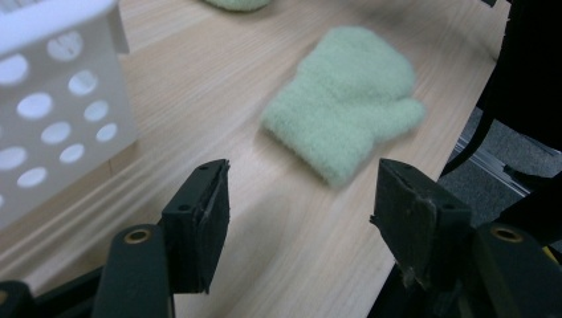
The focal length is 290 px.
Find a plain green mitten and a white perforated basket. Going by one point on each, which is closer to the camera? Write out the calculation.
Plain green mitten: at (341, 106), depth ≈ 16.1 cm
White perforated basket: at (40, 98), depth ≈ 8.5 cm
Depths: 8.5 < 16.1
Closer: white perforated basket
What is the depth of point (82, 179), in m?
0.129
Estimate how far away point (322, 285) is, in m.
0.131
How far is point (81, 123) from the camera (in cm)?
10.5
